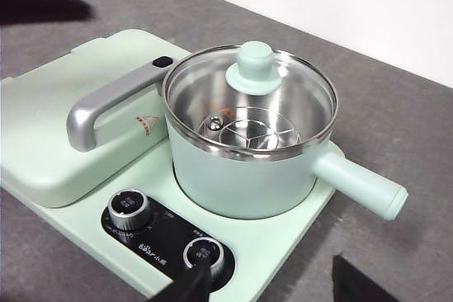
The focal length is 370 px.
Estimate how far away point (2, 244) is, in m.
0.37
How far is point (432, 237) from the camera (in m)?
0.43
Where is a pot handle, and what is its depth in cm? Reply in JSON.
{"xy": [85, 111], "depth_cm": 33.0}
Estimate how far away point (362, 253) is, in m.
0.41
